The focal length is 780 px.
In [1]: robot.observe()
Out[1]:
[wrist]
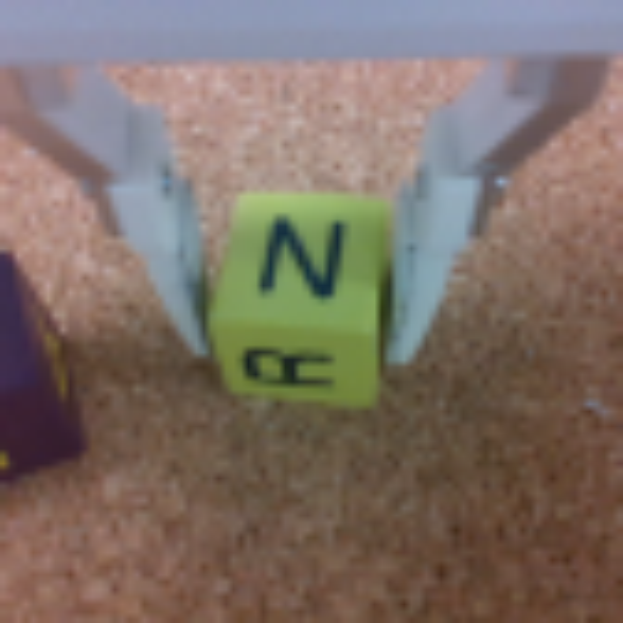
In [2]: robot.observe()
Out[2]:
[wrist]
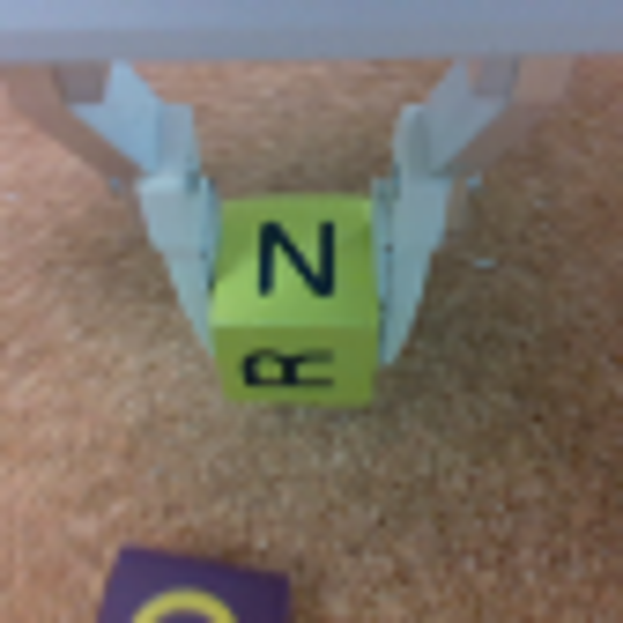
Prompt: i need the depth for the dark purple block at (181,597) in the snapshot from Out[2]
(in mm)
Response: 152 millimetres

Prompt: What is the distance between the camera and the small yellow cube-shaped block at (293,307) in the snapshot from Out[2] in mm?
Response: 159 millimetres

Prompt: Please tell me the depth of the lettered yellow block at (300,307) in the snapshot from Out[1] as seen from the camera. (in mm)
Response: 159 millimetres

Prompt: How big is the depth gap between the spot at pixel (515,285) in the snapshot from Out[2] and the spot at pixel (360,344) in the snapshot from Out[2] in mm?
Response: 69 millimetres

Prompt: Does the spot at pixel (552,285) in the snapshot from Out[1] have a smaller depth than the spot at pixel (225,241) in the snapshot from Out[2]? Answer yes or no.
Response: no

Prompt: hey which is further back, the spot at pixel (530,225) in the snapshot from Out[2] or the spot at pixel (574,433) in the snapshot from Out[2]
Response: the spot at pixel (530,225) in the snapshot from Out[2]

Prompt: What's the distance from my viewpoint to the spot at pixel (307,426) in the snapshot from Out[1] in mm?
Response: 178 millimetres

